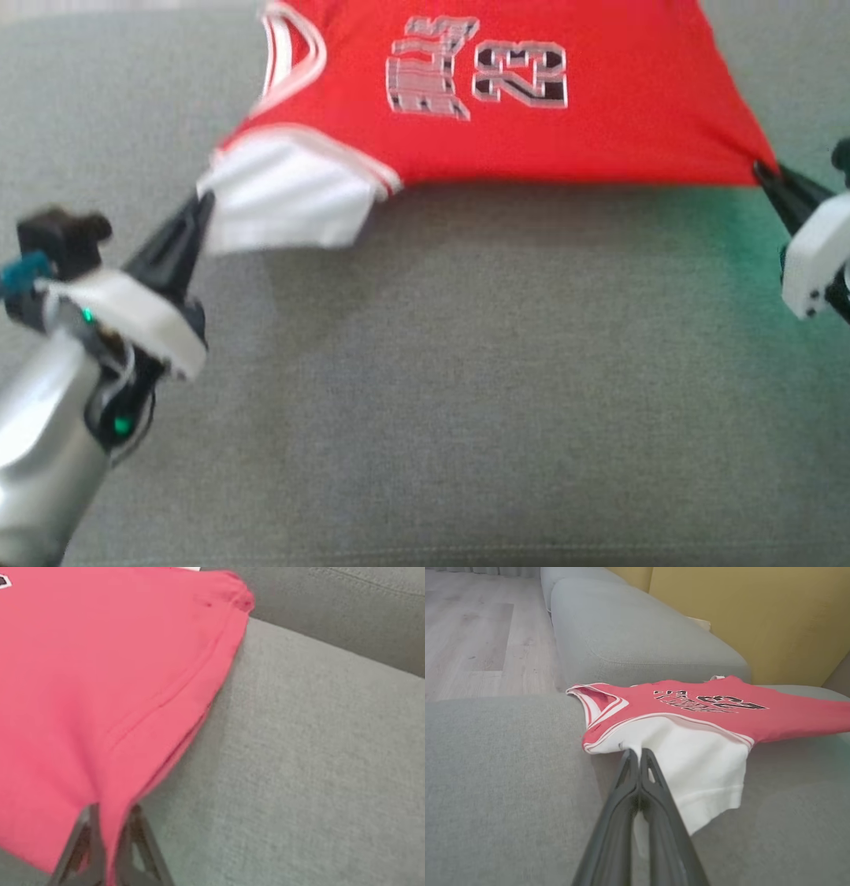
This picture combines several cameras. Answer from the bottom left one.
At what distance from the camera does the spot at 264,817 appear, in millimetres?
~201 millimetres
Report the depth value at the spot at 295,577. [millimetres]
~475 millimetres
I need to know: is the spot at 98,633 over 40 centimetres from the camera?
nope
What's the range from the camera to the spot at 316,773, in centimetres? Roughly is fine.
~23 centimetres
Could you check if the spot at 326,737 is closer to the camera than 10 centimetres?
nope
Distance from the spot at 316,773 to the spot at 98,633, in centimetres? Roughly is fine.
~13 centimetres
